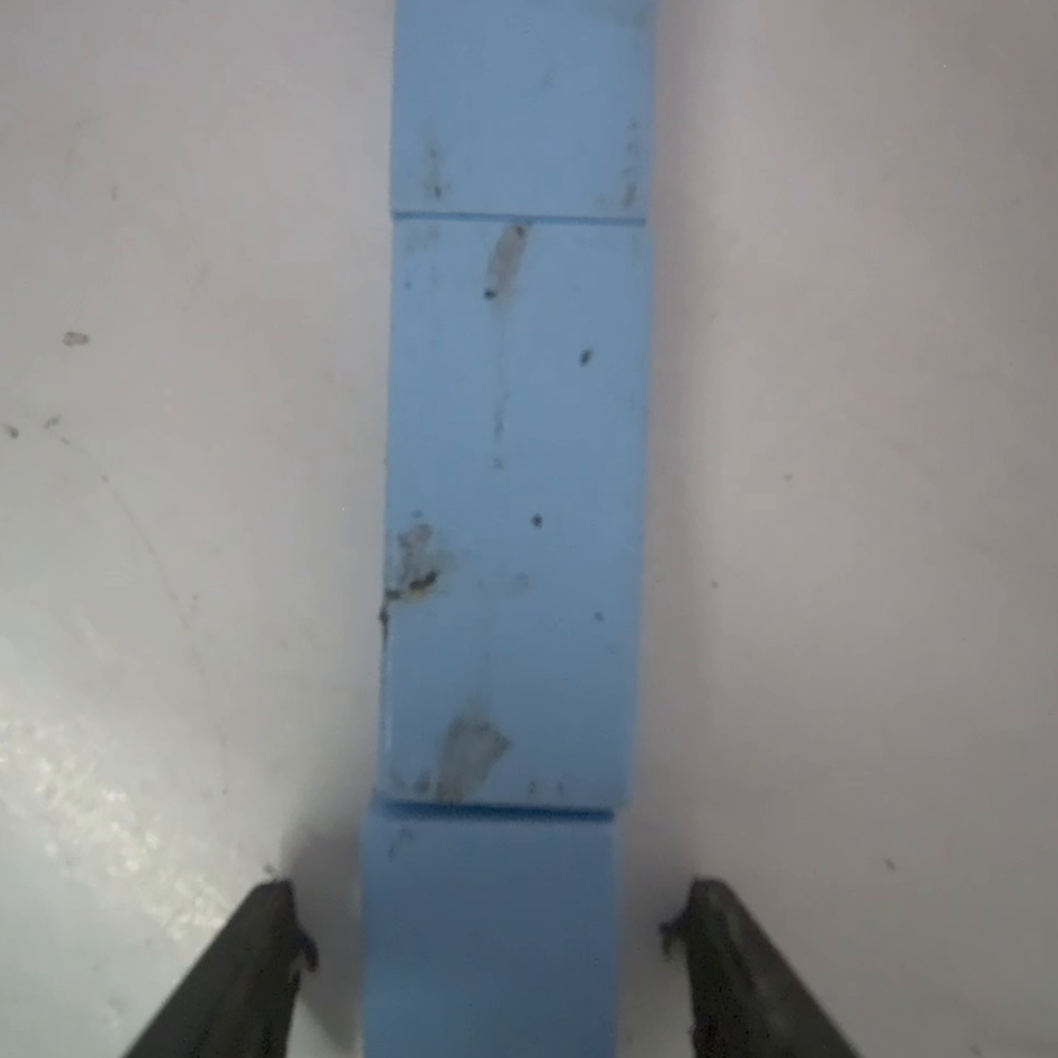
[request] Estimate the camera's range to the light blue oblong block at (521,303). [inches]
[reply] 3.2 inches
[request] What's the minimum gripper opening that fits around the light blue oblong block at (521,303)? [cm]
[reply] 2.8 centimetres
